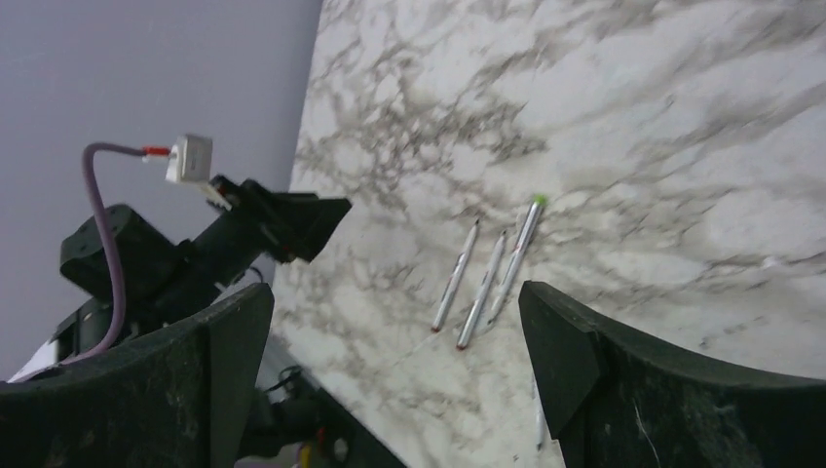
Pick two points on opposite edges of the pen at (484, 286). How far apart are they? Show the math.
Real size ≈ 12.9 cm
Endpoints: (460, 349), (506, 232)
Size in pixels = √((506 - 460)² + (349 - 232)²) = 126 px
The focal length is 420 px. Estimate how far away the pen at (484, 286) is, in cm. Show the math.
Distance from the camera = focal length × real size / size in pixels = 420 × 12.9 / 126 = 43.0 cm
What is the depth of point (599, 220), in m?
0.35
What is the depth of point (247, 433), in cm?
54.2
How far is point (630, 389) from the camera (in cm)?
7.6
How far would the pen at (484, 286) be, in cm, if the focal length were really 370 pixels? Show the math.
Distance from the camera = focal length × real size / size in pixels = 370 × 12.9 / 126 = 37.9 cm
